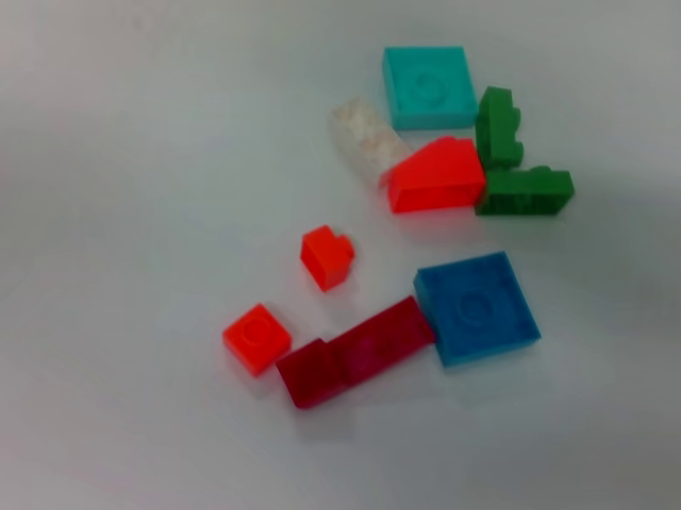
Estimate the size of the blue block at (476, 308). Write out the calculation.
Actual size ≈ 3.2 cm
Edges: (463, 260), (489, 355)
Apparent size = sqrt((489 - 463)^2 + (355 - 260)^2) = 98 px
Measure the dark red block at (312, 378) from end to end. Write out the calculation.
Actual size ≈ 1.7 cm
Edges: (299, 349), (323, 400)
Apparent size = sqrt((323 - 299)^2 + (400 - 349)^2) = 56 px
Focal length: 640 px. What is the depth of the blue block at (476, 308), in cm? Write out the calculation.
Depth = focal length * actual size / apparent size = 640 * 3.2 / 98 = 20.9 cm
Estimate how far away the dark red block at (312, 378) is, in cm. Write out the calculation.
Depth = focal length * actual size / apparent size = 640 * 1.7 / 56 = 19.4 cm
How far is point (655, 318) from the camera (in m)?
0.23
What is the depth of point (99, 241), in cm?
21.3
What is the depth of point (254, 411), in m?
0.20
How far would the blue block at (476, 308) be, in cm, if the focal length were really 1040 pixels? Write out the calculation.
Depth = focal length * actual size / apparent size = 1040 * 3.2 / 98 = 34.0 cm
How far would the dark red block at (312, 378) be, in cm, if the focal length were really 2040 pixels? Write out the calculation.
Depth = focal length * actual size / apparent size = 2040 * 1.7 / 56 = 61.9 cm
